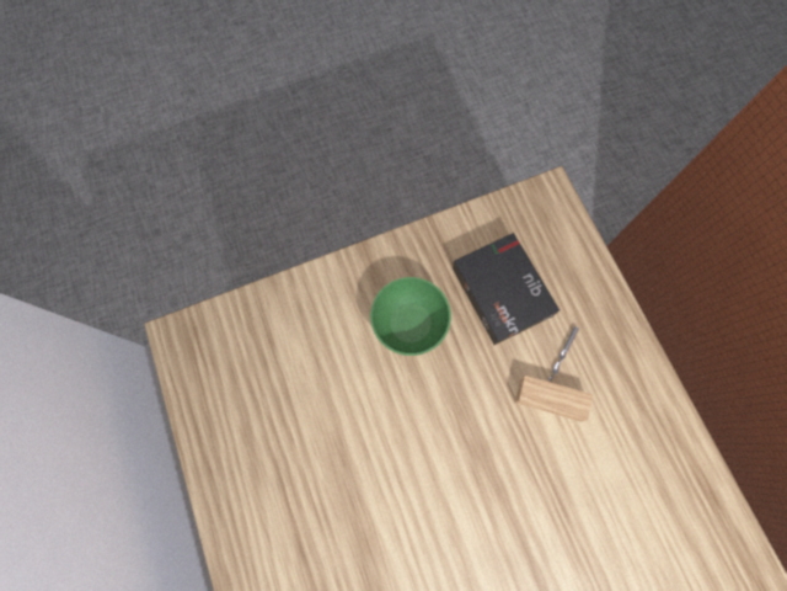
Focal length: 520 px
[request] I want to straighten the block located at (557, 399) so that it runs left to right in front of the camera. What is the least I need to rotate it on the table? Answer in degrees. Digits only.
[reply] 16
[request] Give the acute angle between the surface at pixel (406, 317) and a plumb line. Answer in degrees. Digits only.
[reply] 90
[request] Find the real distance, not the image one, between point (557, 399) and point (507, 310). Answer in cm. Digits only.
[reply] 12
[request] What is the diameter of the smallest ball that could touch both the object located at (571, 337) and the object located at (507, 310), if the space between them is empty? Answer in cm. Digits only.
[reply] 3
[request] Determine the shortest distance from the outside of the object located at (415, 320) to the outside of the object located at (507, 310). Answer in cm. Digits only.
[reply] 3
